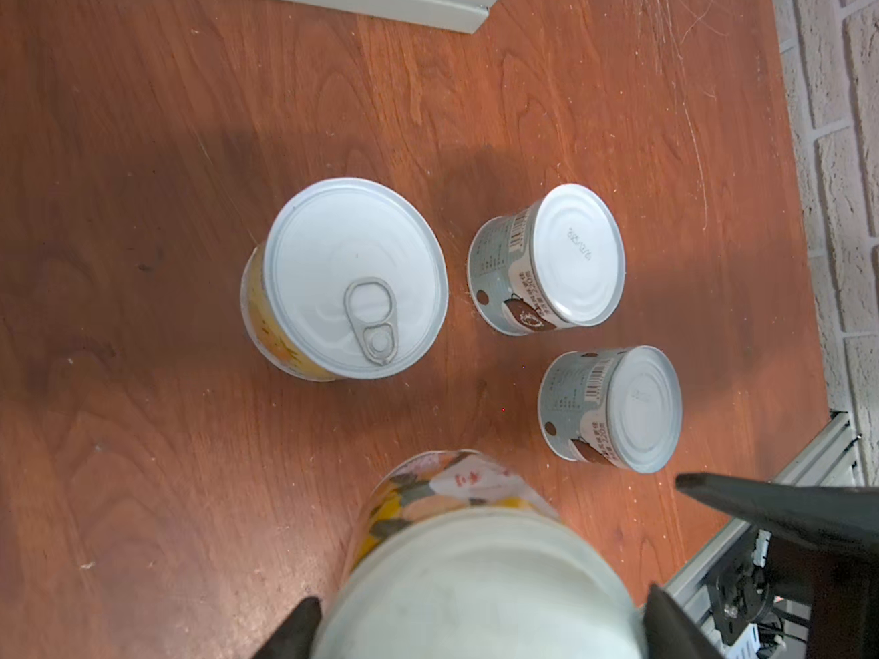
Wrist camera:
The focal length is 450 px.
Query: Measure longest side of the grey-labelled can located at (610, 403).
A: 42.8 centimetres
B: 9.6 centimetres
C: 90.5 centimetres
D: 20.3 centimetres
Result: B
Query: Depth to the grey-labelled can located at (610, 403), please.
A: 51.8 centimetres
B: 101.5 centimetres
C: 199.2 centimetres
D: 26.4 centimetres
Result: D
